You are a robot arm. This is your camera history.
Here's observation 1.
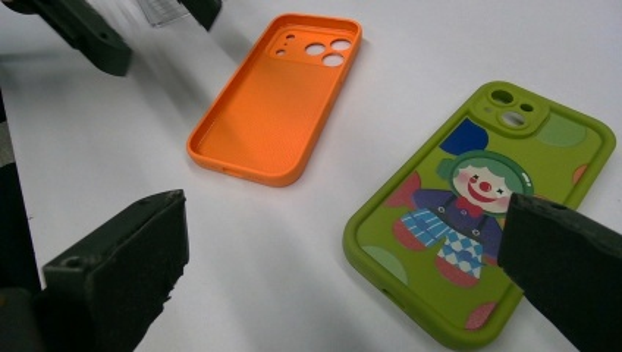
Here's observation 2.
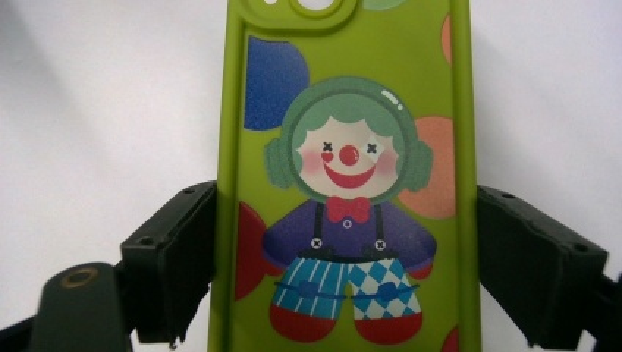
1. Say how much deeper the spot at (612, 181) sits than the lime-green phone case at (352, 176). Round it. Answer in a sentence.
The additional distance from the camera to the spot at (612, 181), beyond the lime-green phone case at (352, 176), is 5 centimetres.
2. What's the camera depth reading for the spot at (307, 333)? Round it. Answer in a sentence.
The camera sees the spot at (307, 333) at a depth of 8 centimetres.
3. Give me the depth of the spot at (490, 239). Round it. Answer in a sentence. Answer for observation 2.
The image puts the spot at (490, 239) at a depth of 8 centimetres.
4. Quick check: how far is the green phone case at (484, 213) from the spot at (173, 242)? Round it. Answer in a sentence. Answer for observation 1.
The estimated distance from the spot at (173, 242) to the green phone case at (484, 213) is 14 centimetres.
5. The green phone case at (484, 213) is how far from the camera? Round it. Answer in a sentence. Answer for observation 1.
From where the picture was taken, the green phone case at (484, 213) is about 15 centimetres away.
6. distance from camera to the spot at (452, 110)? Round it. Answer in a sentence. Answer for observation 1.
From the look of it, the spot at (452, 110) is 20 centimetres from the camera.
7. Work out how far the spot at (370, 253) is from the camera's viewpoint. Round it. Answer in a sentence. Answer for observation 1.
The camera is separated from the spot at (370, 253) by 14 centimetres.
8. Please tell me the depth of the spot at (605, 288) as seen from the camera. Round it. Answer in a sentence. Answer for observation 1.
The depth of the spot at (605, 288) is 6 centimetres.
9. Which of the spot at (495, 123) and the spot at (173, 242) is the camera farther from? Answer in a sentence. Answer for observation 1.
For the spot at (495, 123) versus the spot at (173, 242), the deeper object is the spot at (495, 123).
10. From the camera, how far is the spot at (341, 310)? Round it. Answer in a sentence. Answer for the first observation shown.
The estimated depth of the spot at (341, 310) from the camera is 14 centimetres.
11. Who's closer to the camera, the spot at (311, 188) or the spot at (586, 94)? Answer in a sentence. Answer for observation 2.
In the comparison between the spot at (311, 188) and the spot at (586, 94), the closer to the camera is the spot at (311, 188).
